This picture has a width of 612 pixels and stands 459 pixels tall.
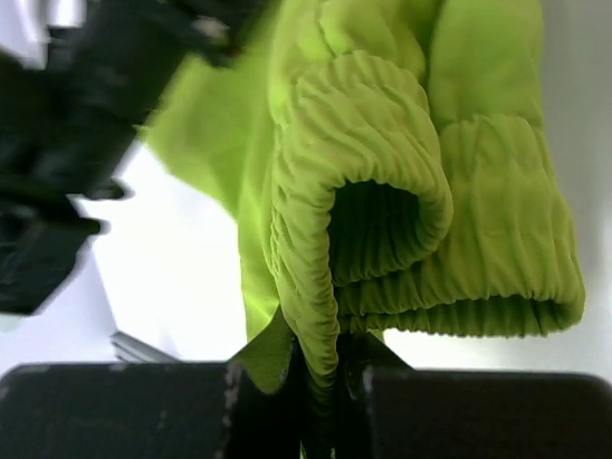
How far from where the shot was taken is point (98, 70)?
0.232 m

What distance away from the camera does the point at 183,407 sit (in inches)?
1.48

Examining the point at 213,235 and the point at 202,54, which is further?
the point at 213,235

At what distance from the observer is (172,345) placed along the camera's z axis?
26.73 inches

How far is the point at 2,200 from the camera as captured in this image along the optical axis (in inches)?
9.35

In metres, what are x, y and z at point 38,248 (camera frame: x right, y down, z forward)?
(-0.156, 0.011, 0.252)

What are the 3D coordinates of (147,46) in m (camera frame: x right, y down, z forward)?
(-0.086, -0.100, 0.235)

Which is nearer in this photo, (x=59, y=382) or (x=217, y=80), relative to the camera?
(x=59, y=382)

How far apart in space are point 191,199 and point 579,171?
386 millimetres

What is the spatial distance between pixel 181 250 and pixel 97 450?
0.530 meters

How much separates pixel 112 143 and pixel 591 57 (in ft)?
0.826

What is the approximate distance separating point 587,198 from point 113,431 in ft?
0.776

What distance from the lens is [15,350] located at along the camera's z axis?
75.8 centimetres

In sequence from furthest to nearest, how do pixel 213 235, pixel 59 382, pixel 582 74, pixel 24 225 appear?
pixel 213 235 → pixel 24 225 → pixel 582 74 → pixel 59 382

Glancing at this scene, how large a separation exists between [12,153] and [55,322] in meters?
0.696

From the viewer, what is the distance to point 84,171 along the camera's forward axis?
0.807 feet

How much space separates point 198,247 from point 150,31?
30.9 centimetres

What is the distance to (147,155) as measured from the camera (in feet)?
1.763

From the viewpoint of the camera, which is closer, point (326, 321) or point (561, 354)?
point (326, 321)

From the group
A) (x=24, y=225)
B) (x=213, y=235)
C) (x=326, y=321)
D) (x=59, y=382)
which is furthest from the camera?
(x=213, y=235)

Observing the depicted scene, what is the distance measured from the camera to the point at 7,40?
749mm

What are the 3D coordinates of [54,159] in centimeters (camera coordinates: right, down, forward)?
(-13.6, -3.8, 23.3)

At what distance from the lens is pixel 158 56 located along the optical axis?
0.785 feet
